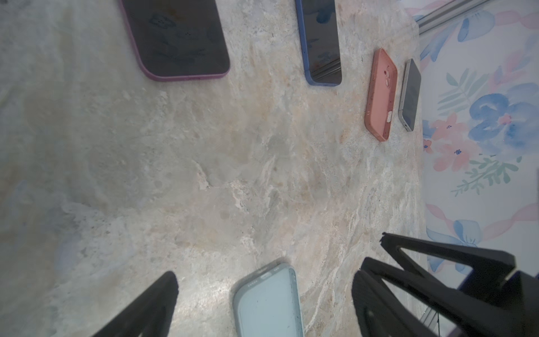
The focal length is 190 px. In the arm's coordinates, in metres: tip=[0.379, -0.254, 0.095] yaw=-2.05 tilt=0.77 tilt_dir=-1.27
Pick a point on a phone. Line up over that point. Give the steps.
Phone: pixel (175, 29)
Spot straight below the gripper: (207, 240)
Offset right in the image: about -0.030 m
Offset up in the image: about 0.155 m
Image right, in the arm's axes = (cos(yaw), sin(yaw)) = (cos(-2.05), sin(-2.05)) = (-0.461, -0.887)
Image up, in the arm's axes = (-sin(yaw), cos(yaw)) = (0.887, -0.461)
Move = offset right * image right + offset up * image up = -0.030 * (-0.461, -0.887) + 0.155 * (0.887, -0.461) = (0.151, -0.045) m
Goal = tip + move = (0.379, -0.254) + (0.151, -0.045) = (0.530, -0.299) m
Distance to move = sqrt(0.151^2 + (-0.045)^2) = 0.158 m
Lined up before moving (within 0.02 m)? 0.158 >= 0.02, so no
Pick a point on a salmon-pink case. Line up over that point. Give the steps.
Salmon-pink case: pixel (382, 87)
Spot straight below the gripper: (207, 240)
Offset right in the image: about 0.331 m
Offset up in the image: about 0.214 m
Image right, in the arm's axes = (cos(yaw), sin(yaw)) = (cos(-2.05), sin(-2.05)) = (-0.461, -0.887)
Image up, in the arm's axes = (-sin(yaw), cos(yaw)) = (0.887, -0.461)
Move = offset right * image right + offset up * image up = 0.331 * (-0.461, -0.887) + 0.214 * (0.887, -0.461) = (0.037, -0.392) m
Goal = tip + move = (0.379, -0.254) + (0.037, -0.392) = (0.416, -0.646) m
Distance to move = sqrt(0.037^2 + (-0.392)^2) = 0.394 m
Lined up before moving (within 0.02 m)? 0.394 >= 0.02, so no
